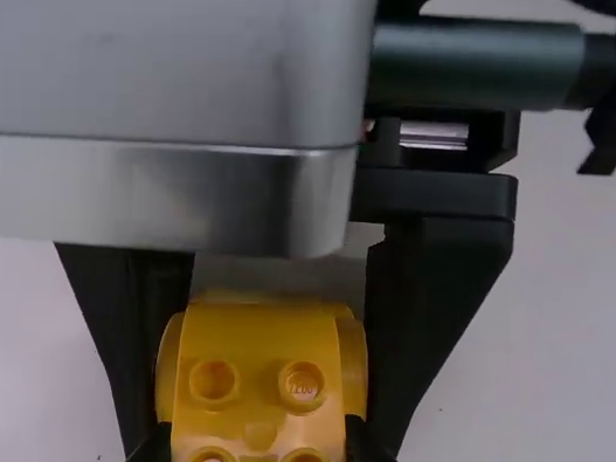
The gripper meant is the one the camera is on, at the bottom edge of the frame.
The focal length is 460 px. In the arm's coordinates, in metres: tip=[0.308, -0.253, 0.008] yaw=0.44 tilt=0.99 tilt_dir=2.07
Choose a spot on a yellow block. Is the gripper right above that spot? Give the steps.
Yellow block: at (260, 380)
Where the gripper would land: (257, 446)
Offset right in the picture: about 0.002 m
Offset up in the picture: about 0.009 m
Picture right, in the arm's axes = (cos(yaw), sin(yaw)) = (cos(0.44), sin(0.44)) = (0.905, 0.426)
Picture up, in the arm's axes = (-sin(yaw), cos(yaw)) = (-0.426, 0.905)
Move = offset right * picture right + offset up * picture up = 0.002 * (0.905, 0.426) + 0.009 * (-0.426, 0.905) = (-0.002, 0.009) m
Goal = tip + move = (0.308, -0.253) + (-0.002, 0.009) = (0.306, -0.244) m
Distance to move = sqrt((-0.002)^2 + 0.009^2) = 0.009 m
Lined up (within 0.02 m)? 0.009 < 0.02, so yes
